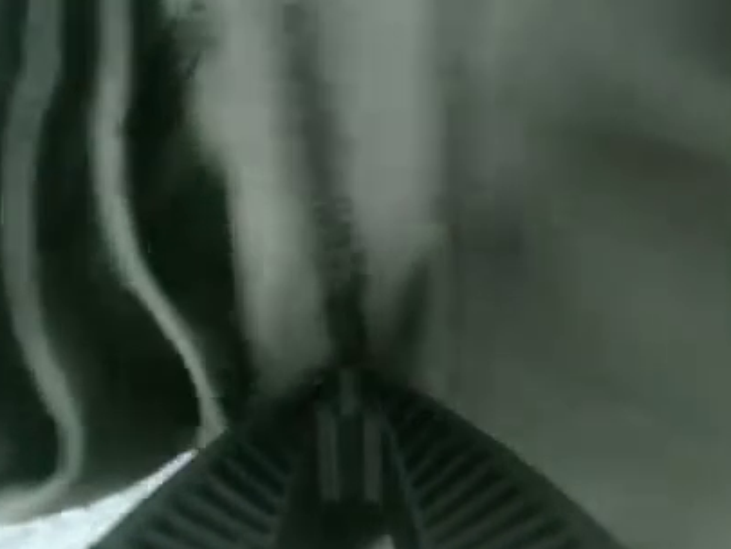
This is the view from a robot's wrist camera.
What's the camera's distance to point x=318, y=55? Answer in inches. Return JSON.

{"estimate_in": 4.8}

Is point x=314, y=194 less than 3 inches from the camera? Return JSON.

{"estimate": false}

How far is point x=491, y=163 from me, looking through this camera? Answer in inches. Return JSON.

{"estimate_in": 5.2}

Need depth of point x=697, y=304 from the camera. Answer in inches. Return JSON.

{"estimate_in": 5.5}

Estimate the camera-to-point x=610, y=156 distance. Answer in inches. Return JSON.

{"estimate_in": 5.2}

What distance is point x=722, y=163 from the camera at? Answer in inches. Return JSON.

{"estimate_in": 5.3}

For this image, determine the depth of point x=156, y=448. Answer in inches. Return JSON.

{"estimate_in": 5.2}

